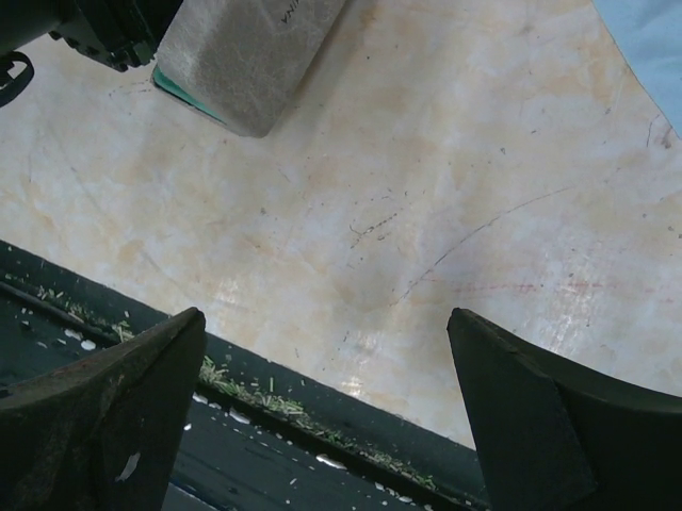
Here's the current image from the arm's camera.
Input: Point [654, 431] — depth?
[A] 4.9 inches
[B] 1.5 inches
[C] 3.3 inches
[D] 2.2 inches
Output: D
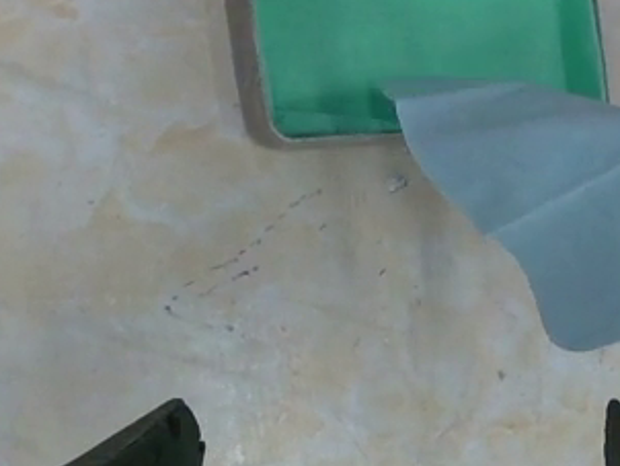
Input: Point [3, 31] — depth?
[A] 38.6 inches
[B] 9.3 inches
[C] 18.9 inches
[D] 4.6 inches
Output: B
